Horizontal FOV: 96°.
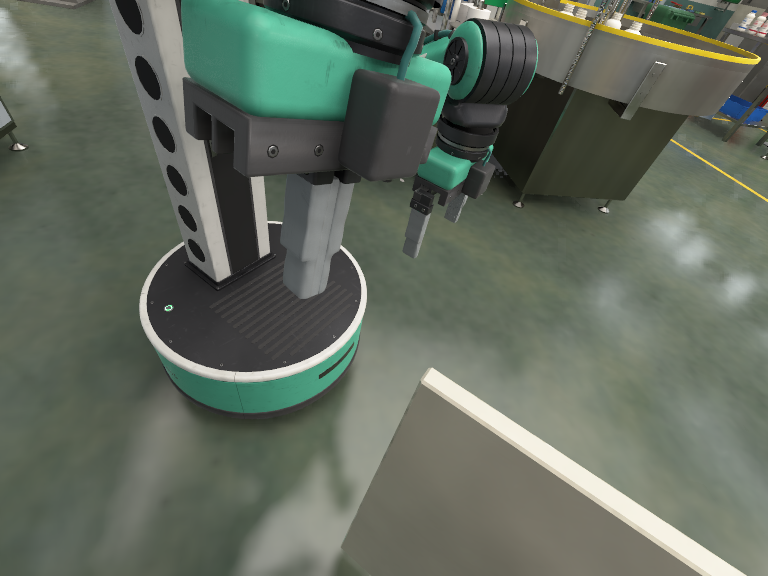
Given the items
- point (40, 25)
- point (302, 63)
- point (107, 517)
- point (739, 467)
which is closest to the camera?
point (302, 63)

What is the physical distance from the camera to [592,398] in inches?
47.13

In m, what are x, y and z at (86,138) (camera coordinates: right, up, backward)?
(-1.517, 0.762, -1.779)

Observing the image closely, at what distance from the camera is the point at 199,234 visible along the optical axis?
2.657ft

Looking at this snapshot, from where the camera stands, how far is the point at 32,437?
84.6 cm

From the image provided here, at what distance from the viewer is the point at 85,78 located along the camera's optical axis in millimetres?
2255

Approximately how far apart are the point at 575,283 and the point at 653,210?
48.36 inches

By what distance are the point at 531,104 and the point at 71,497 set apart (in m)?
2.334

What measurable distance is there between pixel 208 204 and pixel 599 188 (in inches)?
81.42

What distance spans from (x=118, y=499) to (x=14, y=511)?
19.5 centimetres

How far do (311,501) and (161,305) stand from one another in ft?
1.971

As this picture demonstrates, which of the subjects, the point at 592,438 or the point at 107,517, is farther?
the point at 592,438

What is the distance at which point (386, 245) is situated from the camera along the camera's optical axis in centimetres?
158.6

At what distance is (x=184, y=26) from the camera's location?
0.386 ft

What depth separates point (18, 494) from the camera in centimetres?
76.8

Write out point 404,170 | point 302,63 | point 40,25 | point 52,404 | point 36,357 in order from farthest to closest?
1. point 40,25
2. point 36,357
3. point 52,404
4. point 404,170
5. point 302,63

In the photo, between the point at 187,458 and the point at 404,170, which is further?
the point at 187,458

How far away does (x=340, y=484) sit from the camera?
0.887 m

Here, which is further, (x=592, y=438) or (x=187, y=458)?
(x=592, y=438)

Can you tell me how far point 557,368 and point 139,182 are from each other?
1.944 metres

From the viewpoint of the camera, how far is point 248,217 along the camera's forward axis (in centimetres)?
86.8

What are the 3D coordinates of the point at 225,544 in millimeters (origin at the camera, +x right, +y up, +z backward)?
(-349, -565, -768)

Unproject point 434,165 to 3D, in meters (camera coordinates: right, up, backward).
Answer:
(0.056, 0.136, -0.388)
